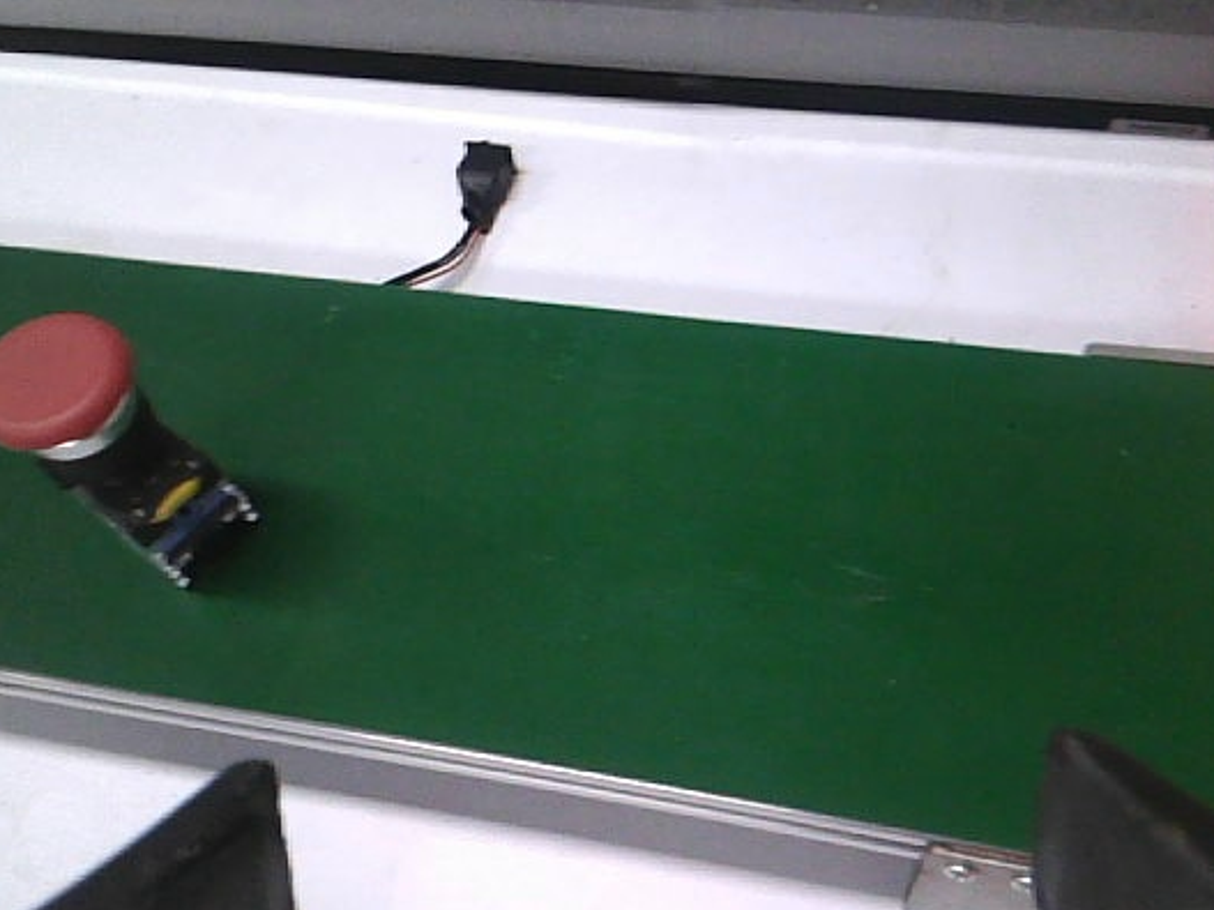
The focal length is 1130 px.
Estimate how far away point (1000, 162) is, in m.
0.47
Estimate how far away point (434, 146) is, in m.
0.50
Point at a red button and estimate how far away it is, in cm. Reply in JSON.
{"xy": [49, 383], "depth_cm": 25.3}
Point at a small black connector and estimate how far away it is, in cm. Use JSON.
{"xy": [484, 171], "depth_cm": 47.2}
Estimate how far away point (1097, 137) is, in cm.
46.7
